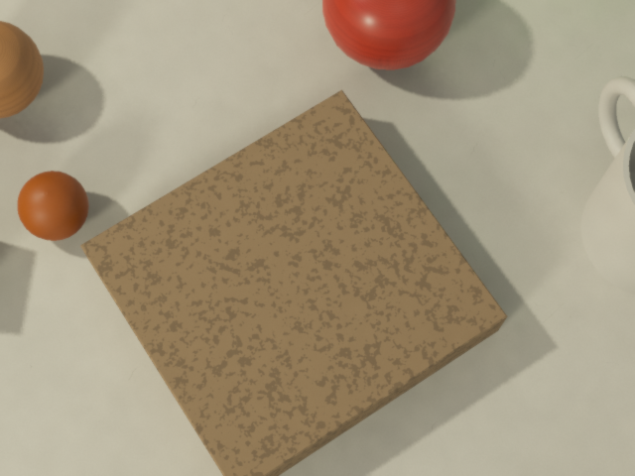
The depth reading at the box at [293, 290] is 63 cm.
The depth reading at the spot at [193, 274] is 63 cm.
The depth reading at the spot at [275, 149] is 65 cm.
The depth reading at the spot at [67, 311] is 66 cm.
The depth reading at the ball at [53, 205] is 64 cm.
